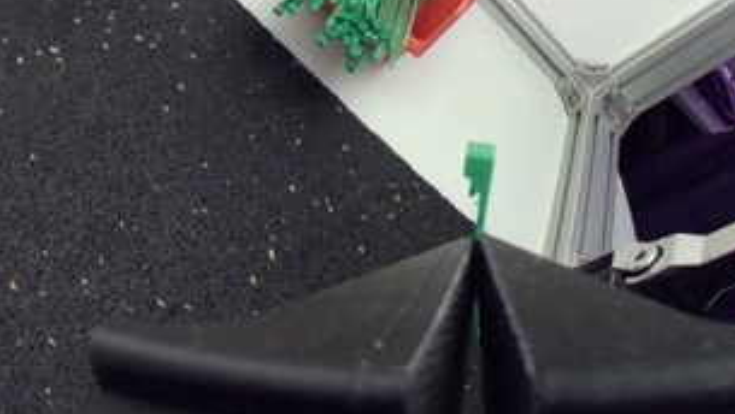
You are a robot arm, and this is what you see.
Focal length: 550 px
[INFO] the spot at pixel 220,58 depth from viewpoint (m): 0.42
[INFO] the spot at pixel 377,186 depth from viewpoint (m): 0.48
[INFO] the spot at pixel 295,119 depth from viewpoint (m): 0.45
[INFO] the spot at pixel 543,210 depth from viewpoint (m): 0.63
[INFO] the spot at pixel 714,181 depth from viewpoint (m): 0.92
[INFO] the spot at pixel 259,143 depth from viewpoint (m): 0.42
